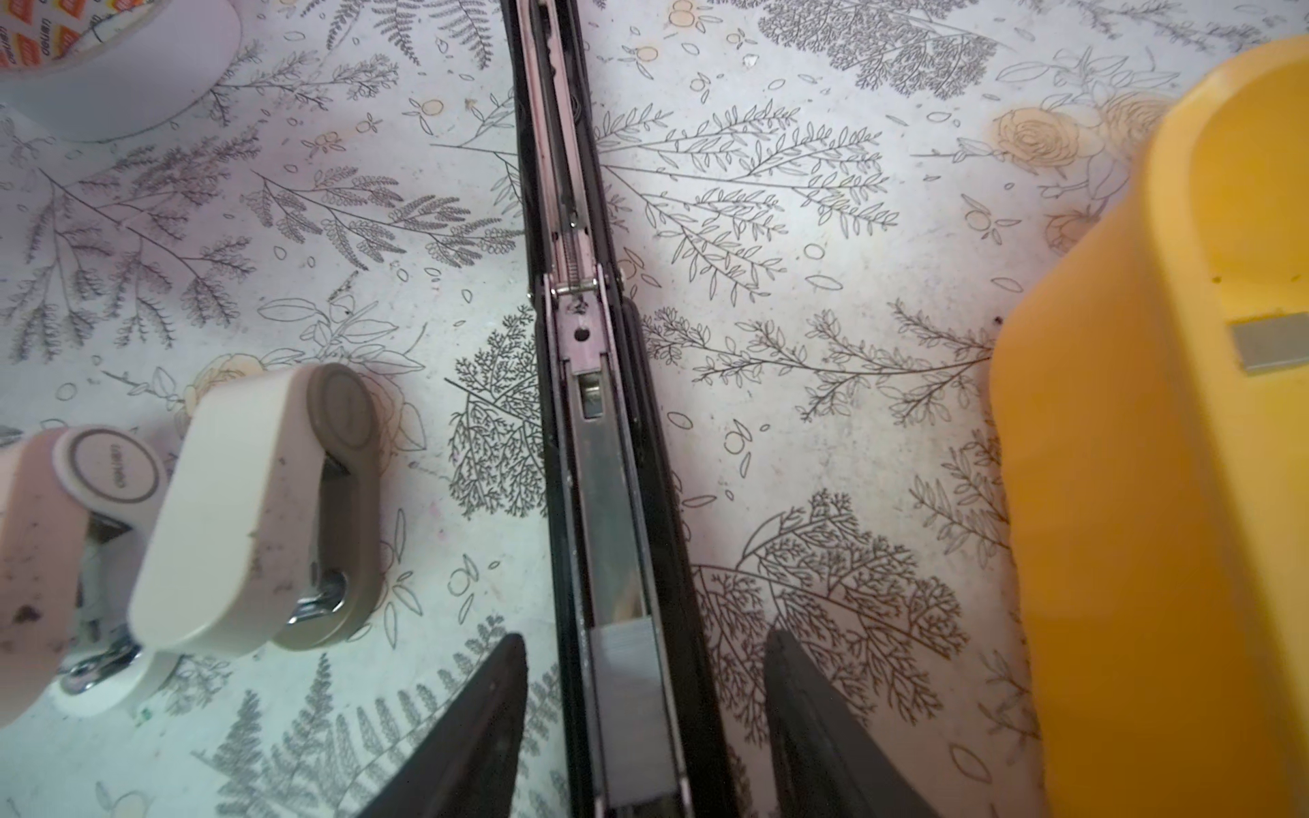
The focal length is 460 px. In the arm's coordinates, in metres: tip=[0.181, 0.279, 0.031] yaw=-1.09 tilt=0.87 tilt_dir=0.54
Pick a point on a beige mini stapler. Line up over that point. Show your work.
Beige mini stapler: pixel (261, 566)
Spot straight below the gripper: (641, 658)
Error right in the picture ≈ -0.075 m
Error up in the picture ≈ 0.016 m
Picture right, in the arm's axes = (cos(yaw), sin(yaw)) = (cos(-1.09), sin(-1.09)) = (0.462, -0.887)
Picture up, in the arm's axes = (-sin(yaw), cos(yaw)) = (0.887, 0.462)
Move = error right * picture right + error up * picture up = -0.075 * (0.462, -0.887) + 0.016 * (0.887, 0.462) = (-0.020, 0.074) m
New position = tip + move = (0.181, 0.279) + (-0.020, 0.074) = (0.161, 0.353) m
Length of the move = sqrt((-0.020)^2 + 0.074^2) = 0.077 m
Lined up before moving (within 0.02 m)? 0.077 >= 0.02, so no
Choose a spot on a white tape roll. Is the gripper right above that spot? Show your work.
White tape roll: pixel (106, 92)
Spot straight below the gripper: (641, 658)
Error right in the picture ≈ -0.203 m
Error up in the picture ≈ 0.178 m
Picture right, in the arm's axes = (cos(yaw), sin(yaw)) = (cos(-1.09), sin(-1.09)) = (0.462, -0.887)
Picture up, in the arm's axes = (-sin(yaw), cos(yaw)) = (0.887, 0.462)
Move = error right * picture right + error up * picture up = -0.203 * (0.462, -0.887) + 0.178 * (0.887, 0.462) = (0.064, 0.262) m
New position = tip + move = (0.181, 0.279) + (0.064, 0.262) = (0.245, 0.541) m
Length of the move = sqrt(0.064^2 + 0.262^2) = 0.270 m
Lined up (within 0.02 m)? 0.270 >= 0.02, so no
